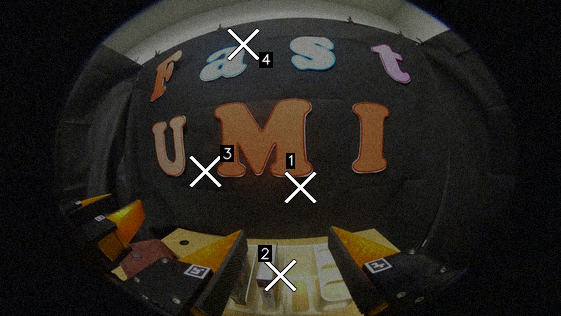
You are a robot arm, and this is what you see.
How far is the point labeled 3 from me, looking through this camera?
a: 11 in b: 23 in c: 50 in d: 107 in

b

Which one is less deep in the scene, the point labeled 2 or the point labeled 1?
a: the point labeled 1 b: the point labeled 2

b

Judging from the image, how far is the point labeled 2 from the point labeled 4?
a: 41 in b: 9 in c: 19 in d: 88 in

a

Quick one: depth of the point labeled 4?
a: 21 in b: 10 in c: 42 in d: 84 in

a

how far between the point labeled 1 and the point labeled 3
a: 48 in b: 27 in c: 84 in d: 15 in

d

